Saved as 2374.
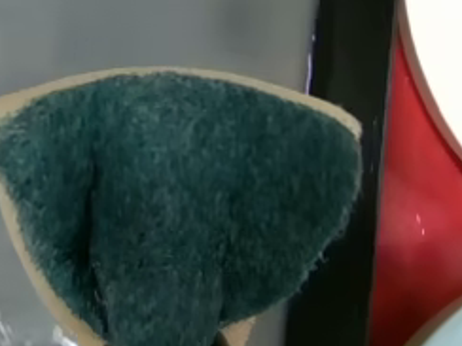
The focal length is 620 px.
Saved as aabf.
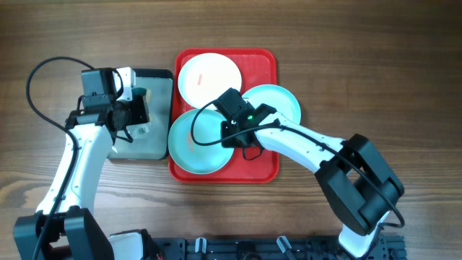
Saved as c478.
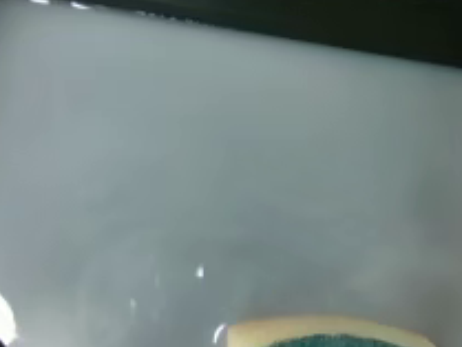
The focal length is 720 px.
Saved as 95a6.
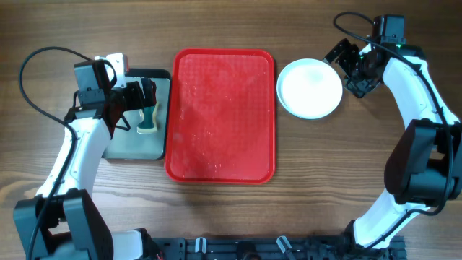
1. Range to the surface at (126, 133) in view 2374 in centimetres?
8.5 centimeters
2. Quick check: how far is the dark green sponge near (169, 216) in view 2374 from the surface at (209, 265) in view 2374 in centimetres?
0.9 centimeters
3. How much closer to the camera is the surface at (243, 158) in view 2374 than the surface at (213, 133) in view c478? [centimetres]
12.0 centimeters
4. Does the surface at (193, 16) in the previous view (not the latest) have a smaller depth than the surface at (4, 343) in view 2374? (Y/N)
N
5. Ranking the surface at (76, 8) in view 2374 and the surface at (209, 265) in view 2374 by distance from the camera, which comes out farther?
the surface at (76, 8) in view 2374
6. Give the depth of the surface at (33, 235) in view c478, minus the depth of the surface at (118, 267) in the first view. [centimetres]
12.4 centimeters
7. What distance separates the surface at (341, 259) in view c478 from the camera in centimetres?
20.4 centimeters
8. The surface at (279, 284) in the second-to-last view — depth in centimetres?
20.4 centimeters
